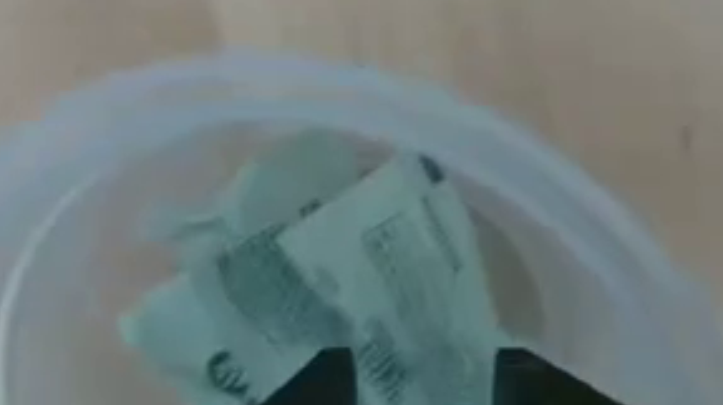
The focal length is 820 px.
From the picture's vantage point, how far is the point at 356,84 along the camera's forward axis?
136 millimetres

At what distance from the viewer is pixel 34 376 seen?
16.6cm

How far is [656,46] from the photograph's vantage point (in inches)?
4.91

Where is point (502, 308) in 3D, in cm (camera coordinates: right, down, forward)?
(2.3, 1.8, 13.6)

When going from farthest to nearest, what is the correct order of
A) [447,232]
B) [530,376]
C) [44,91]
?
[44,91] → [447,232] → [530,376]

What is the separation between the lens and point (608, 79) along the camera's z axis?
0.418 feet

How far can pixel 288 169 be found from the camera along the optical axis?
0.128m

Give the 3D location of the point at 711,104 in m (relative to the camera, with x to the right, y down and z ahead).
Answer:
(0.052, -0.015, 0.125)

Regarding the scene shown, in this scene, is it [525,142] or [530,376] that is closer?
[530,376]

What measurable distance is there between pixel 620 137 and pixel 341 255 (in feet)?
0.154

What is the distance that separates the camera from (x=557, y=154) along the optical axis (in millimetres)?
131

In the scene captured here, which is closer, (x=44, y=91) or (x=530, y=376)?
(x=530, y=376)

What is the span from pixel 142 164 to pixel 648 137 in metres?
0.086

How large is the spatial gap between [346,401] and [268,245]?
39 mm

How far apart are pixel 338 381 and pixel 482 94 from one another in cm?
5.7

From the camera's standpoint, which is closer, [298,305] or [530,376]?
[530,376]

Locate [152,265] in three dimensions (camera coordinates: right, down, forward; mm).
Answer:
(-39, 12, 152)

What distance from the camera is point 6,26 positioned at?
5.88 inches

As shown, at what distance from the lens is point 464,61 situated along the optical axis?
132mm

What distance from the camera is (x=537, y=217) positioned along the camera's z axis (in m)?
0.132

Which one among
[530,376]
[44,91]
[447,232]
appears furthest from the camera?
[44,91]

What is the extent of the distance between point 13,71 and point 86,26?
0.059 ft
